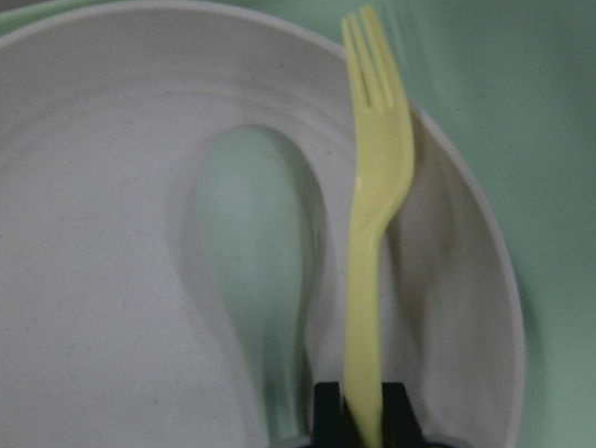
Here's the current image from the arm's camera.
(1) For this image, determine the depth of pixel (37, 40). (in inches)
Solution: 6.0 inches.
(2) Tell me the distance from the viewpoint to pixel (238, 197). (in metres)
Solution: About 0.169 metres from the camera.
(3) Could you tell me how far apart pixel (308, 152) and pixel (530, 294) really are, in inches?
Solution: Straight line: 3.5 inches.
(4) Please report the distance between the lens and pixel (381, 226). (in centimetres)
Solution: About 15.2 centimetres from the camera.
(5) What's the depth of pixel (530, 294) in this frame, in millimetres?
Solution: 167 millimetres, roughly.
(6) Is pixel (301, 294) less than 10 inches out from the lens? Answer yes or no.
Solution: Yes
